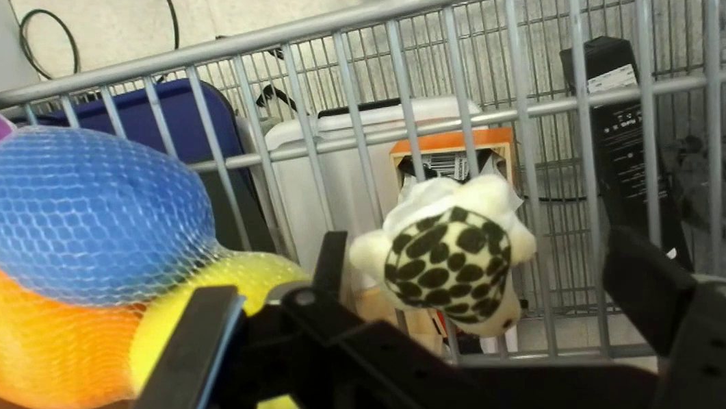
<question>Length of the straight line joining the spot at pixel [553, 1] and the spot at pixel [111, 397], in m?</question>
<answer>0.734 m.</answer>
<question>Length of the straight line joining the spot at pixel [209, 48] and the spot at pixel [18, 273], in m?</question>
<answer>0.100 m.</answer>
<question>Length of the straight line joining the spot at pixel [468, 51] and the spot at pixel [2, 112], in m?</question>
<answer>0.675 m.</answer>
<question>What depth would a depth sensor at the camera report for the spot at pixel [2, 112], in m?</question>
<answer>0.220 m.</answer>
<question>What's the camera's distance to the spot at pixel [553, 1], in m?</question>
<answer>0.714 m.</answer>
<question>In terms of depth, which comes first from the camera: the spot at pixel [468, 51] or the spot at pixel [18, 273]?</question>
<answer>The spot at pixel [18, 273].</answer>
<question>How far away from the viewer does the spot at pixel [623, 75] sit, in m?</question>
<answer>0.572 m.</answer>
